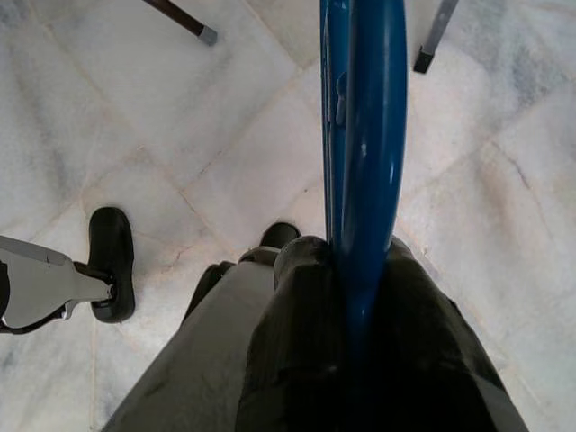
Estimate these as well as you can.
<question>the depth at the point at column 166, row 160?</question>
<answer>24.6 inches</answer>
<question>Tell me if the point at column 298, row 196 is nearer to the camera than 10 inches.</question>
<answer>no</answer>
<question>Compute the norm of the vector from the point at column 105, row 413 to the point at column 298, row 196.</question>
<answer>20.8 inches</answer>
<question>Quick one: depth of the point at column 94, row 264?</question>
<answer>23.8 inches</answer>
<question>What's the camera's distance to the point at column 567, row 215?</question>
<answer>24.0 inches</answer>
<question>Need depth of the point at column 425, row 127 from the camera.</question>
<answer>24.0 inches</answer>
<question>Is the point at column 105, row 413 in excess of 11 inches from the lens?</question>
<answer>yes</answer>
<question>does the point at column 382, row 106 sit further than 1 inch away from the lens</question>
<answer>yes</answer>
